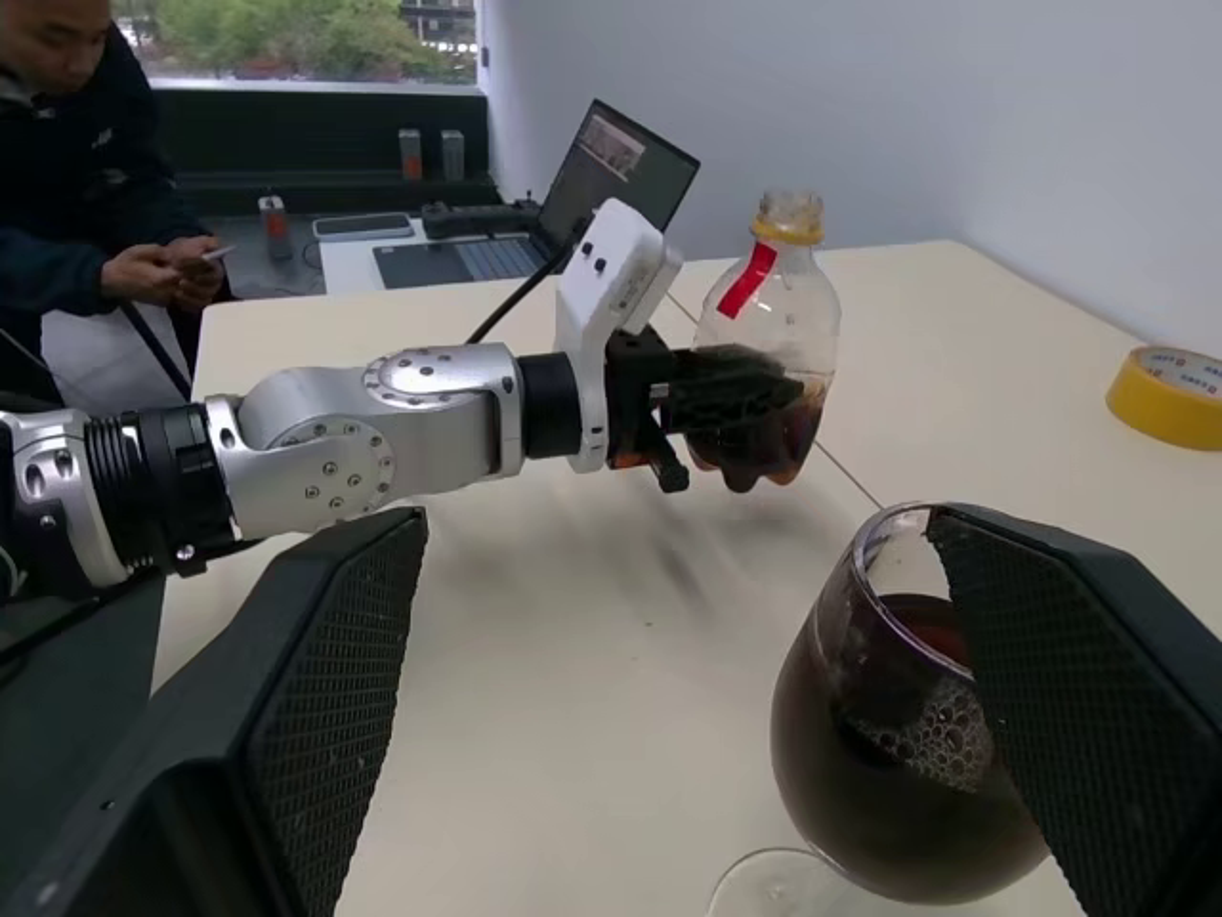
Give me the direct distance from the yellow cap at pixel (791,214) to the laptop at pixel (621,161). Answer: approx. 660 mm
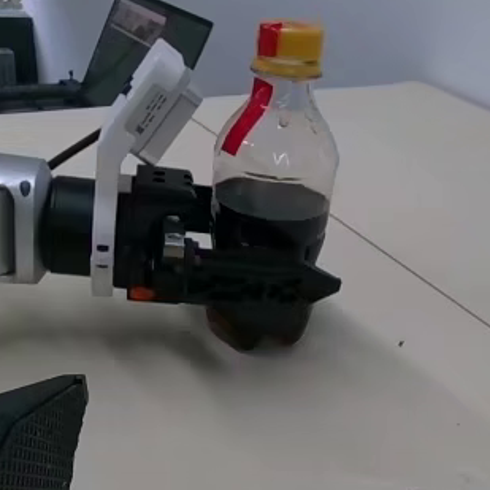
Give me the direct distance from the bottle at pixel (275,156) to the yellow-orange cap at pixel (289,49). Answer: approx. 47 mm
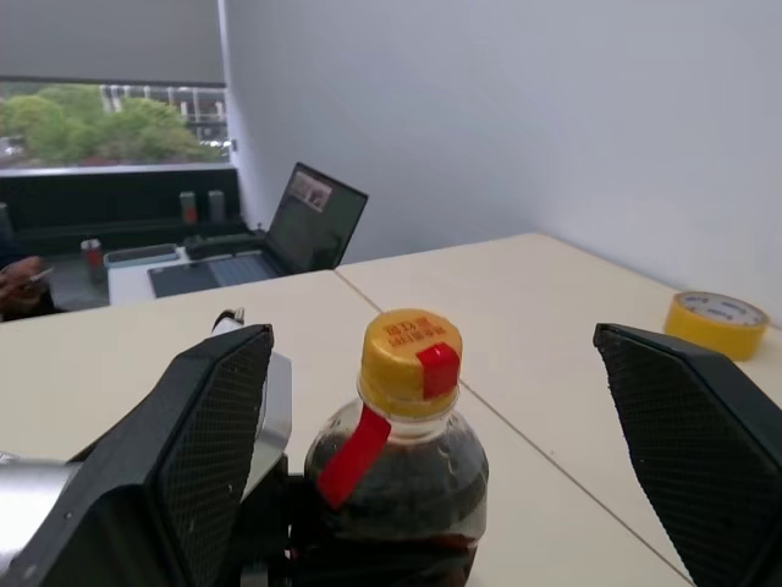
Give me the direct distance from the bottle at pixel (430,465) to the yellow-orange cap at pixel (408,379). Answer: approx. 39 mm
